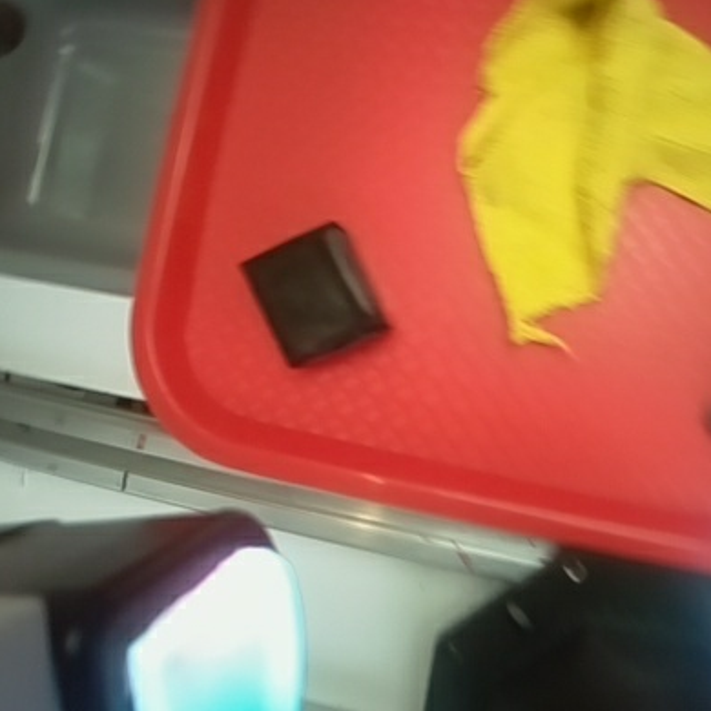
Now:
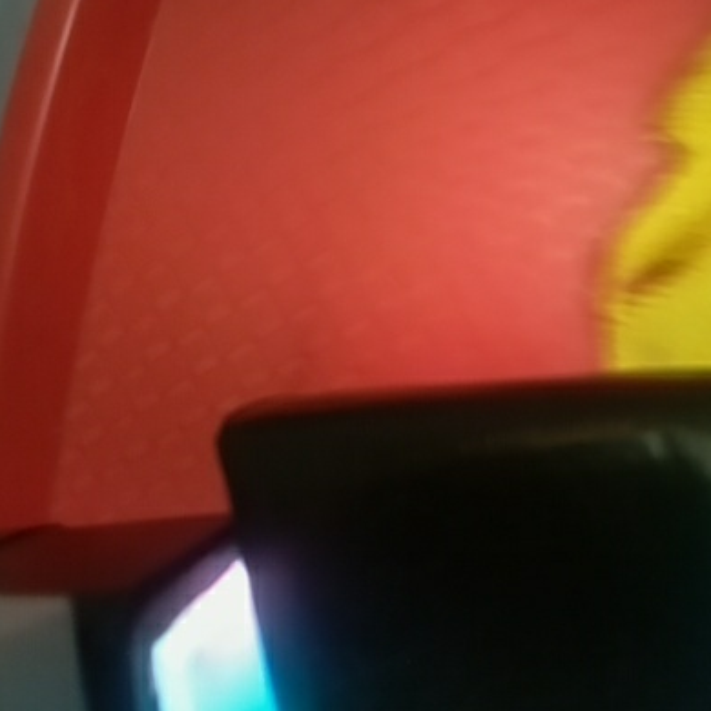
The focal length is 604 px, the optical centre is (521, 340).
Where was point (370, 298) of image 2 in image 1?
[378, 178]
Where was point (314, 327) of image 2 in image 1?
[350, 195]
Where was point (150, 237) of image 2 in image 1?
[267, 157]
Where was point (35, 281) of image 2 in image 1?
[208, 181]
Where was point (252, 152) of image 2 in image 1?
[318, 111]
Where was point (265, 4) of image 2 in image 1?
[322, 41]
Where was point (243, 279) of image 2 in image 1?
[314, 174]
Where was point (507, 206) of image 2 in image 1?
[445, 127]
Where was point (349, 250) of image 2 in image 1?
[367, 155]
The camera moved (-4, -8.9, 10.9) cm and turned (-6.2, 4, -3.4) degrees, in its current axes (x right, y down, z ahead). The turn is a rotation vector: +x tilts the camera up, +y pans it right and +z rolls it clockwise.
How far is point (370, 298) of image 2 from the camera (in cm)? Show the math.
Match in image 1: (378, 178)
Lens distortion: small
Corrected for the turn = (378, 178) rotated by (6.2, -4, 3.4) degrees = (339, 92)
Disparity in y = 92 - 298 = -206 px
Pixels from centre = 92 - 340 = -248 px
Depth = (focal length · move down - pixels from centre · move ahead) / disparity = (604 · (-8.9) - (-248) · 10.9) / (-206) = (-5375.6 - (-2703.2)) / (-206) = -2672.4 / (-206) = 13.0 cm
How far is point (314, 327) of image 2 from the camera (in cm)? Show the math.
Match in image 1: (350, 195)
Lens distortion: small
Corrected for the turn = (350, 195) rotated by (6.2, -4, 3.4) degrees = (308, 108)
Disparity in y = 108 - 327 = -219 px
Pixels from centre = 108 - 340 = -232 px
Depth = (focal length · move down - pixels from centre · move ahead) / disparity = (604 · (-8.9) - (-232) · 10.9) / (-219) = (-5375.6 - (-2528.8)) / (-219) = -2846.8 / (-219) = 13.0 cm
